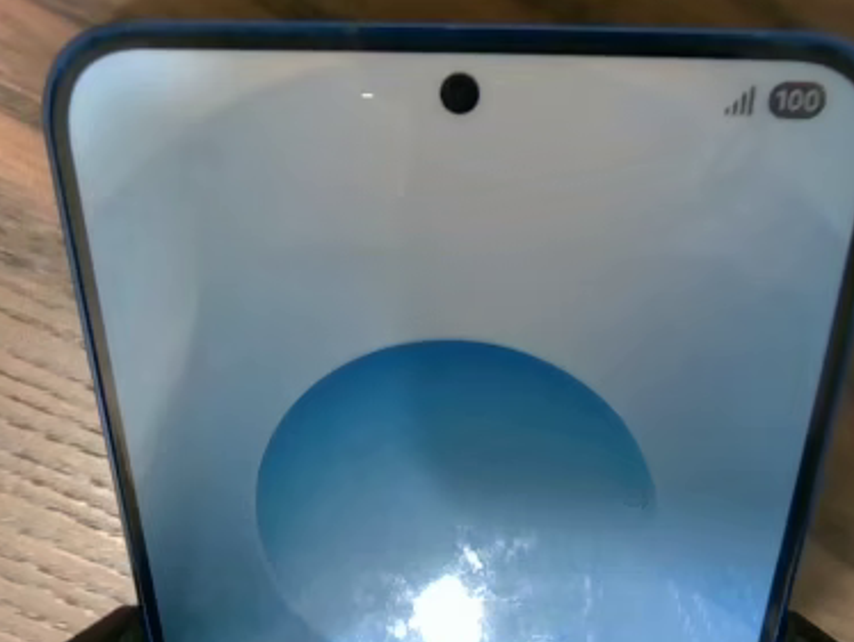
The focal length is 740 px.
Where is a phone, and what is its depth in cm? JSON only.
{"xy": [471, 252], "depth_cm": 6.8}
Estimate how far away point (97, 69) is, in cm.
6.4
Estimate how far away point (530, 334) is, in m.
0.071
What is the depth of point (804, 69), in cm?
6.1
